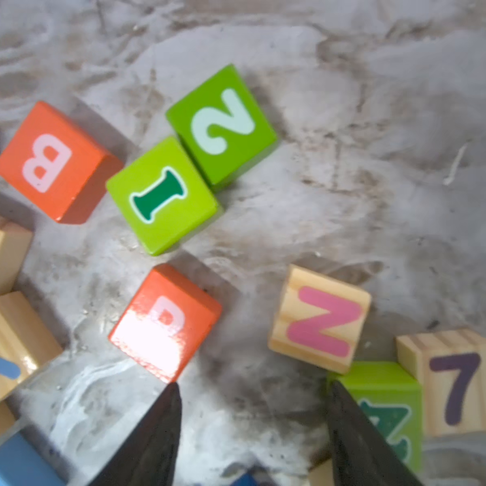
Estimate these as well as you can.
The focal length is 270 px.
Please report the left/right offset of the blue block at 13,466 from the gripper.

About 9.3 cm left.

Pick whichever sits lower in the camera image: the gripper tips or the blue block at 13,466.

The blue block at 13,466 is lower in the camera image.

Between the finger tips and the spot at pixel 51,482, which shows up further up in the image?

In the image, the finger tips appear further up.

